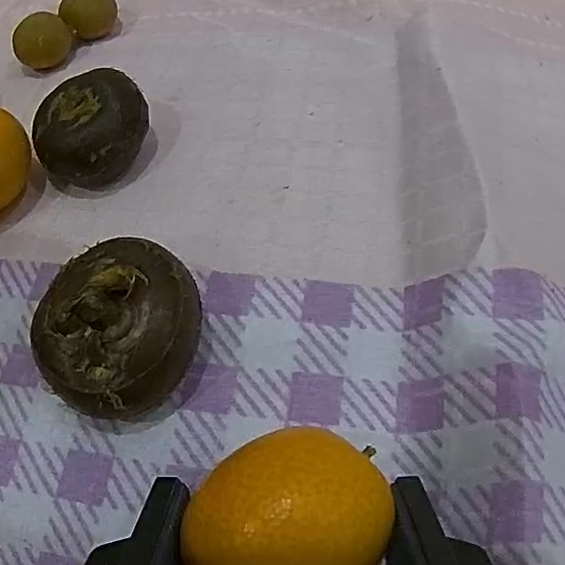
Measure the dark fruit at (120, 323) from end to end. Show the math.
Actual size ~ 4.1 cm
Edge pixels: (70, 404), (166, 250)
Apparent size = sqrt((166 - 70)**2 + (404 - 250)**2) = 181 px
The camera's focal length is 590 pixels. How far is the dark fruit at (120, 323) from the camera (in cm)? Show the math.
Distance = focal length * actual size / apparent size = 590 * 4.1 / 181 = 13.4 cm
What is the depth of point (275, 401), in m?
0.138
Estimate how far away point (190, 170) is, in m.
0.171
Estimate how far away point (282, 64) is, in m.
0.191
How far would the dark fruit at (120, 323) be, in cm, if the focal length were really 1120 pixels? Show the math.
Distance = focal length * actual size / apparent size = 1120 * 4.1 / 181 = 25.4 cm
